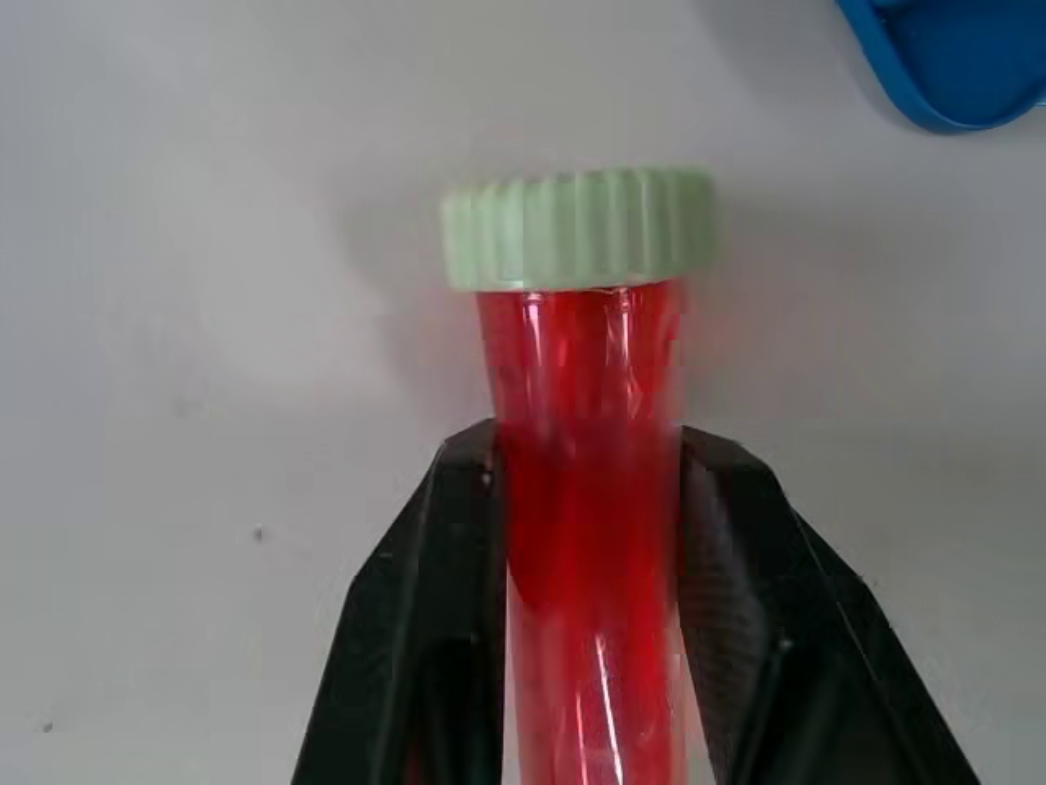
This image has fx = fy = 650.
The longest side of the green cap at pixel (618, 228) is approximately 3 cm.
